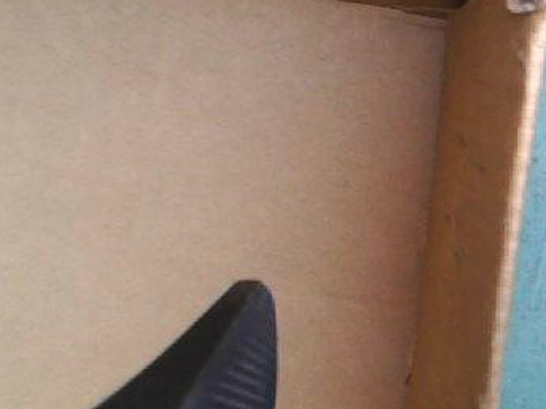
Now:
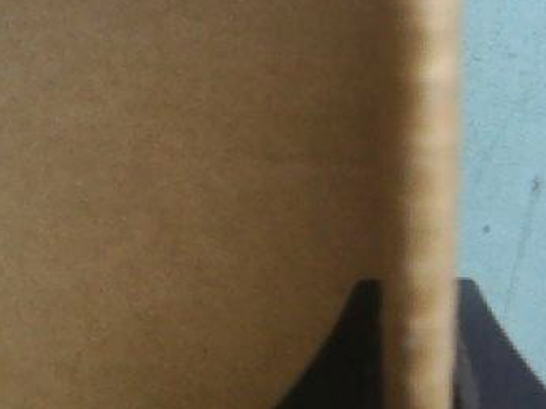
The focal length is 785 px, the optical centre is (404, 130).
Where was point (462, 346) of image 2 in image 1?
on the gripper
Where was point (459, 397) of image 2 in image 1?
on the gripper
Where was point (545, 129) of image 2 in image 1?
out of view
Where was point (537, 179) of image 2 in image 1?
out of view
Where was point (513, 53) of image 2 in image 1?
out of view
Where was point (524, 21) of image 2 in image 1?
out of view
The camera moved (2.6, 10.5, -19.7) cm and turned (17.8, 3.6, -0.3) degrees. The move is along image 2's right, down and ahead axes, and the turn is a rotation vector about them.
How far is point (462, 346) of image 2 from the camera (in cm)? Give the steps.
Same point in image 1: it moves with the camera, so can't triangulate
Depth by eye ≈ 9.6 cm
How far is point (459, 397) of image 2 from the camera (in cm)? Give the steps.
Same point in image 1: it moves with the camera, so can't triangulate
Depth by eye ≈ 8.6 cm
